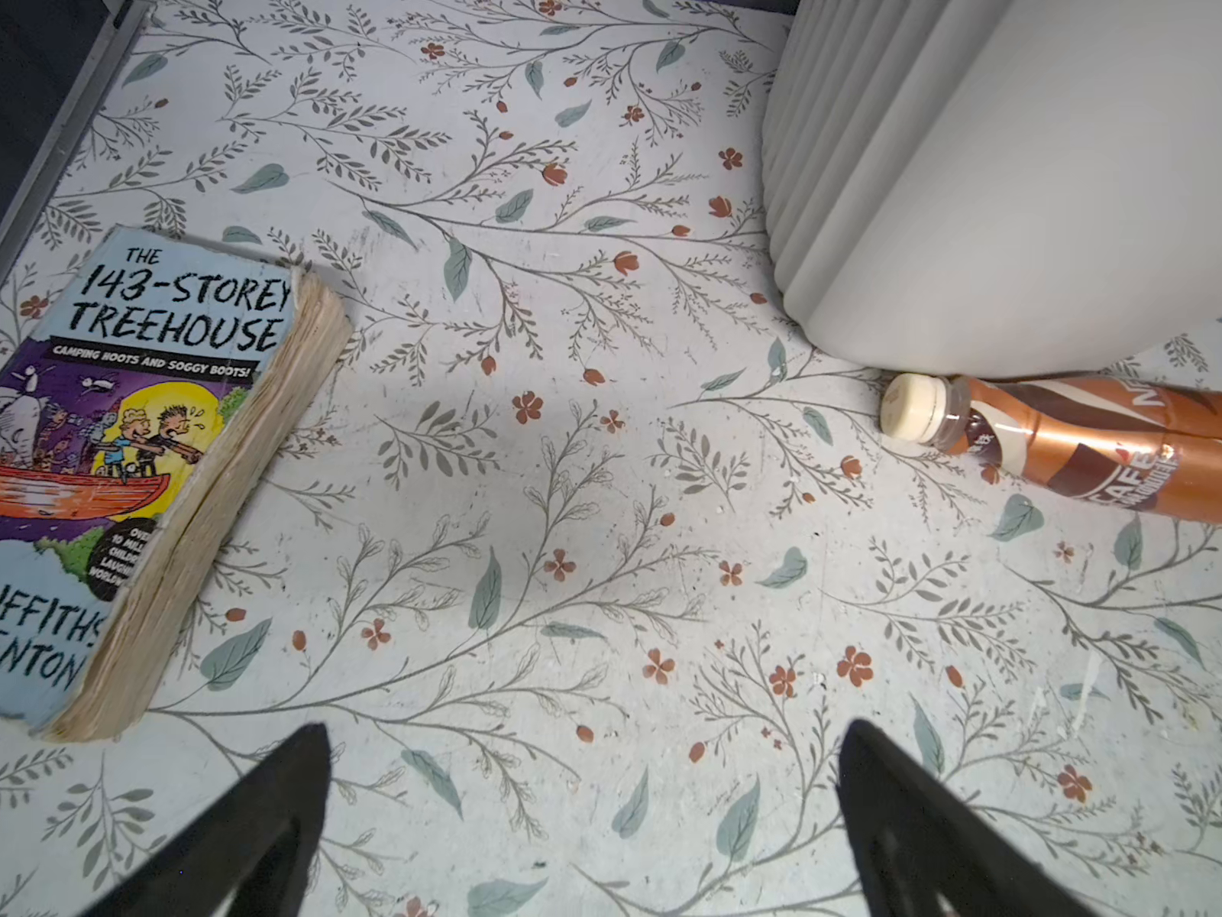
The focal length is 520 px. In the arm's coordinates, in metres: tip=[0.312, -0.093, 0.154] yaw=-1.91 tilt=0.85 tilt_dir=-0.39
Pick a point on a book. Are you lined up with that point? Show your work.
Book: at (28, 571)
Where the gripper would land if it went straight down: (556, 711)
Offset right in the picture ≈ -0.212 m
Offset up in the picture ≈ 0.051 m
Picture right, in the arm's axes = (cos(yaw), sin(yaw)) = (cos(-1.91), sin(-1.91)) = (-0.333, -0.943)
Picture up, in the arm's axes = (-sin(yaw), cos(yaw)) = (0.943, -0.333)
Move = offset right × picture right + offset up × picture up = -0.212 × (-0.333, -0.943) + 0.051 × (0.943, -0.333) = (0.119, 0.183) m
New position = tip + move = (0.312, -0.093) + (0.119, 0.183) = (0.431, 0.090) m
Length of the move = √(0.119² + 0.183²) = 0.218 m
Lined up (within 0.02 m)? 0.218 ≥ 0.02, so no
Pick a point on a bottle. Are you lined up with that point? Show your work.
Bottle: at (1143, 460)
Where the gripper would land if it went straight down: (556, 711)
Offset right in the picture ≈ 0.260 m
Offset up in the picture ≈ 0.095 m
Picture right, in the arm's axes = (cos(yaw), sin(yaw)) = (cos(-1.91), sin(-1.91)) = (-0.333, -0.943)
Picture up, in the arm's axes = (-sin(yaw), cos(yaw)) = (0.943, -0.333)
Move = offset right × picture right + offset up × picture up = 0.260 × (-0.333, -0.943) + 0.095 × (0.943, -0.333) = (0.003, -0.277) m
New position = tip + move = (0.312, -0.093) + (0.003, -0.277) = (0.315, -0.370) m
Length of the move = √(0.003² + (-0.277)²) = 0.277 m
Lined up (within 0.02 m)? 0.277 ≥ 0.02, so no
